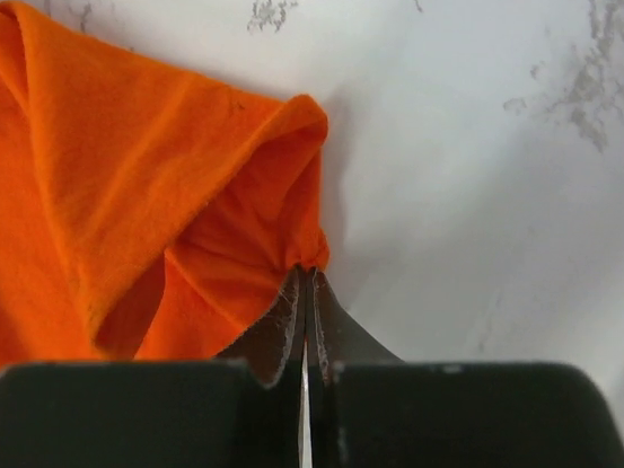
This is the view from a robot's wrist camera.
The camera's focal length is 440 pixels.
> How far apart are the spot at column 544, row 69 and the spot at column 617, row 282 in real space, point to point?
a: 1.3 in
b: 2.9 in
b
> How far apart are the spot at column 27, row 180 and the spot at column 287, row 252 in real space, point to point?
a: 7.9 in
b: 4.2 in
c: 14.8 in
d: 2.2 in
b
> How far apart are the spot at column 413, row 52 and the spot at column 406, row 122 in real space, point to point? I need it in inches.
0.9 in.
> Is it the spot at column 27, row 180 or the spot at column 129, row 166 that's farther from the camera?
a: the spot at column 27, row 180
b: the spot at column 129, row 166
a
> The spot at column 287, row 252 — depth?
a: 10.9 in
b: 34.4 in
c: 19.3 in
d: 6.1 in
d
